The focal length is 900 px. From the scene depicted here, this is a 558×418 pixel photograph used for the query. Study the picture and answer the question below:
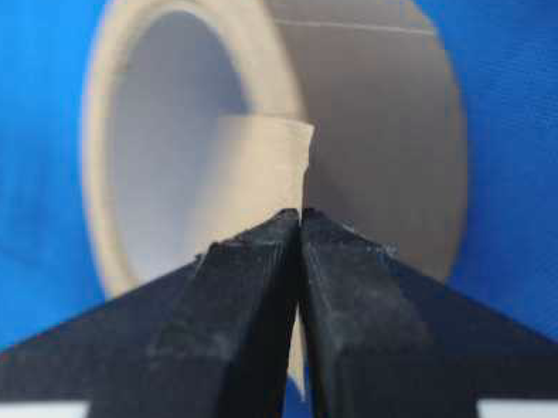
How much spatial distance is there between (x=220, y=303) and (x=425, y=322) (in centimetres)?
2.2

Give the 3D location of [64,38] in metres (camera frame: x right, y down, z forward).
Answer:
(-0.088, -0.070, 0.372)

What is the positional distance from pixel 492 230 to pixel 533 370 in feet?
0.458

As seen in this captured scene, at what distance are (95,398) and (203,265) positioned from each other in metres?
0.042

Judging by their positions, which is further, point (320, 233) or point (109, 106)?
point (109, 106)

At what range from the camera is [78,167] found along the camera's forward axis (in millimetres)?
370

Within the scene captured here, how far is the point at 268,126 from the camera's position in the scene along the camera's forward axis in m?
0.193

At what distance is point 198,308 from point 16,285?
351 millimetres

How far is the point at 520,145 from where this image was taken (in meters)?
0.203

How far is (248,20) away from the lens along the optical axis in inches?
7.68

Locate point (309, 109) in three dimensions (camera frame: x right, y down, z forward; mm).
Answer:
(6, -20, 184)

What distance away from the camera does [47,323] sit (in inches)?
15.71

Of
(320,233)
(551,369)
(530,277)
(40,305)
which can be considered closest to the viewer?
(551,369)

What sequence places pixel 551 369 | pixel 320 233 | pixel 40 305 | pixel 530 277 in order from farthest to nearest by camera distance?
pixel 40 305 > pixel 530 277 > pixel 320 233 > pixel 551 369

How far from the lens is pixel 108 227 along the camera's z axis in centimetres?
25.6

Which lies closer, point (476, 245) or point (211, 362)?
point (211, 362)

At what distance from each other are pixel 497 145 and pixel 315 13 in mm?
52

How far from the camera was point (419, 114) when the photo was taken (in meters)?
0.206

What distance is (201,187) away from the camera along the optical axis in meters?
0.255

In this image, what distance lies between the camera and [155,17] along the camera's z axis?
22.8 cm

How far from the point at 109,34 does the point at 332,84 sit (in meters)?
0.084

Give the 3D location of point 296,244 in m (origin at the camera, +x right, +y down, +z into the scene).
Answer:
(0.003, 0.006, 0.147)

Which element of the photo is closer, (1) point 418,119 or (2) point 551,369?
(2) point 551,369
